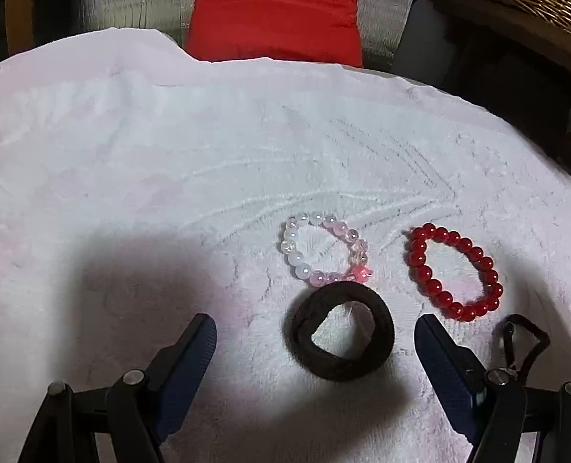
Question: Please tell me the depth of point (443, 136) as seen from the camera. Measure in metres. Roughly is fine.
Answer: From the viewpoint of this photo, point (443, 136) is 0.30 m away.

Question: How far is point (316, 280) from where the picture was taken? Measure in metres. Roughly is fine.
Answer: From the viewpoint of this photo, point (316, 280) is 0.14 m away.

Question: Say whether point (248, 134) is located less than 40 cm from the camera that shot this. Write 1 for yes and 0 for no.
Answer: 1

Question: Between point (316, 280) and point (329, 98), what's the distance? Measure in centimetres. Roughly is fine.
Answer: Measured in 3D, the distance from point (316, 280) to point (329, 98) is 25 cm.

